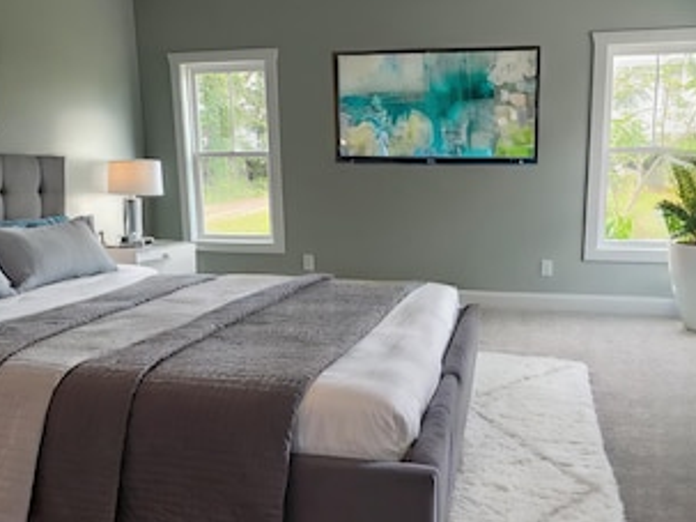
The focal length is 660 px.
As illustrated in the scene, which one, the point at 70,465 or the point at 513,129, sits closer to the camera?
the point at 70,465

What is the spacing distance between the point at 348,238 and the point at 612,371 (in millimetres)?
2545

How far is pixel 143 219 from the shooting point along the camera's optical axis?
6.01 meters

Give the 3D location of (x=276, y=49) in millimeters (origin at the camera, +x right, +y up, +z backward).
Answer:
(-563, 1738, -5469)

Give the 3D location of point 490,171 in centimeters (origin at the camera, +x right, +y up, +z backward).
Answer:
(114, 71, -512)

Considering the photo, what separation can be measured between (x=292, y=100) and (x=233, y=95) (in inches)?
22.9

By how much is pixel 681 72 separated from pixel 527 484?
12.2 feet

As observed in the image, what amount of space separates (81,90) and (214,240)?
163cm

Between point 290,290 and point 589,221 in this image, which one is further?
point 589,221

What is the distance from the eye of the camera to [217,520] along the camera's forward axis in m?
1.83

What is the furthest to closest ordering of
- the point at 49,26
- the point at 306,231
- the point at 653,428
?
the point at 306,231 → the point at 49,26 → the point at 653,428

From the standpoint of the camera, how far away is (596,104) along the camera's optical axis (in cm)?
484

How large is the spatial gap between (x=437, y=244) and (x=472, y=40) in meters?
1.62

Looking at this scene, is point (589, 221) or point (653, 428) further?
point (589, 221)

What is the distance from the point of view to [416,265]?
543cm

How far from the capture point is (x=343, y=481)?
1751 millimetres

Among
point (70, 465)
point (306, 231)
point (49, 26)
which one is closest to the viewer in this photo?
point (70, 465)

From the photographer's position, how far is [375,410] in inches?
70.4

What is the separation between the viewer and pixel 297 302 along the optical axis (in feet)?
9.78

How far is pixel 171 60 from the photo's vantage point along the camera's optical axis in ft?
18.7

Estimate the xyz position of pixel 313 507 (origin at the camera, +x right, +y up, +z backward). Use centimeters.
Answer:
(-9, -67, -178)

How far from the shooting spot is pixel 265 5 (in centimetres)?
546

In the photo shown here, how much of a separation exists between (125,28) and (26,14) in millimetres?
1196
